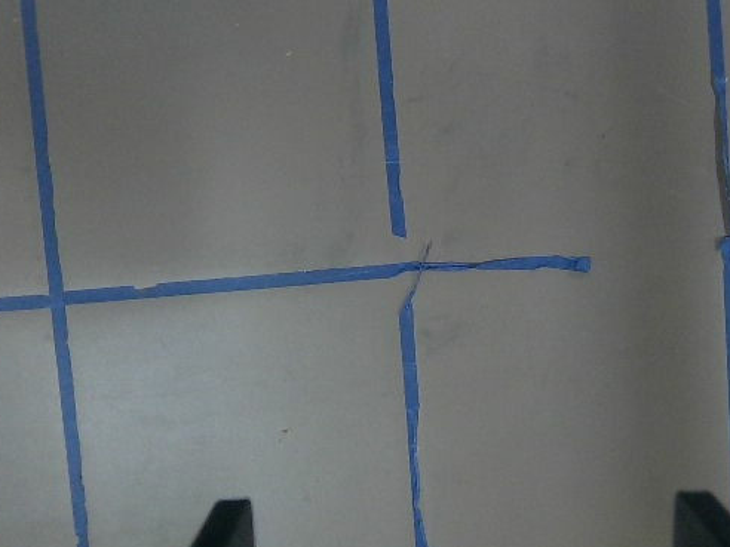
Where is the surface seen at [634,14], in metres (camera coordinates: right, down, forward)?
(0.192, -0.186, 0.478)

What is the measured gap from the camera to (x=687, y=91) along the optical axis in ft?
1.58

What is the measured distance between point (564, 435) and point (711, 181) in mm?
214

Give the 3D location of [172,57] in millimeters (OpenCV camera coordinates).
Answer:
(-134, -151, 488)

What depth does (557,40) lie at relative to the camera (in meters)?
0.48

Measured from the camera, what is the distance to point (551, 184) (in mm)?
488

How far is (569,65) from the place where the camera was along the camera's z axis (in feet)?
1.58

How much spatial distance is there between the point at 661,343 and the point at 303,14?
1.148 feet

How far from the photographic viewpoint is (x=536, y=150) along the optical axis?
1.597 ft

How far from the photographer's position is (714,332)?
0.49 meters

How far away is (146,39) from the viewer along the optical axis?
0.49m

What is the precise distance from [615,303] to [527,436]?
0.384 ft

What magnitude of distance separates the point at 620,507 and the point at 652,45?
0.34 m

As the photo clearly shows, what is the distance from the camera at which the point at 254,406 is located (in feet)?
1.66

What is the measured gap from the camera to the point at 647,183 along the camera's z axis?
19.16 inches

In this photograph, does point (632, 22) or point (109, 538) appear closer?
point (632, 22)

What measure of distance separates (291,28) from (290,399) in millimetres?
264

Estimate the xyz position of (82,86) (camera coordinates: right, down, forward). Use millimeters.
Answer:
(-197, -131, 490)

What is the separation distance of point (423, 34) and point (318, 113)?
0.09 m
